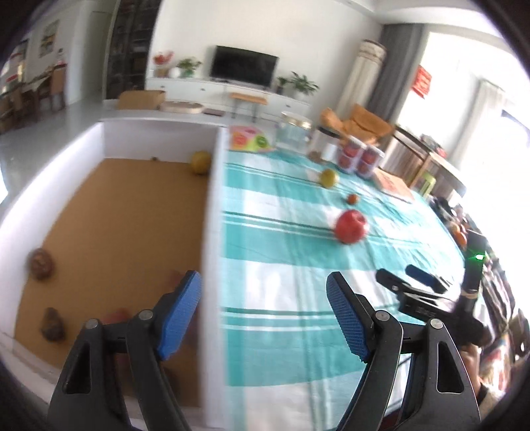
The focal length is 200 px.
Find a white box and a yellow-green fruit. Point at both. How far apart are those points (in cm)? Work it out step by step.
White box: at (211, 205), depth ≈ 20.7 cm
Yellow-green fruit: at (328, 177), depth ≈ 50.1 cm
Gap in the image plane ≈ 24.1 cm
Depth gap = 50.1 - 20.7 = 29.4 cm
Straight-line distance = sqrt(gap in the image plane^2 + depth gap^2) = sqrt(24.1^2 + 29.4^2) = 38.0 cm
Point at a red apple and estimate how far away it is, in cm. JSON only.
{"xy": [350, 226], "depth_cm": 34.9}
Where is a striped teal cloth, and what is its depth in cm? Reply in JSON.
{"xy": [281, 238], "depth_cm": 34.5}
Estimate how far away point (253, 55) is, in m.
2.095
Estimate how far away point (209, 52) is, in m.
2.016
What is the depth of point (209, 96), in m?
2.330
